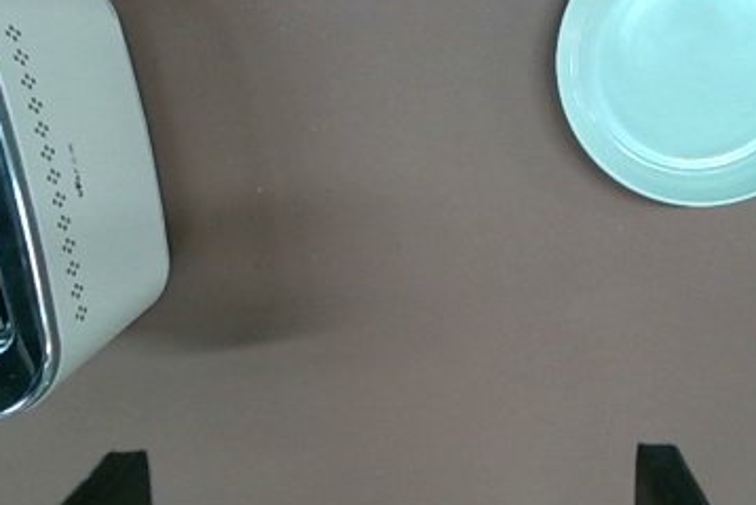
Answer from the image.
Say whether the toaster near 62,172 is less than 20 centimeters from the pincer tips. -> Nope.
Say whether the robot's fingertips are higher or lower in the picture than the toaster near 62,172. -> Lower.
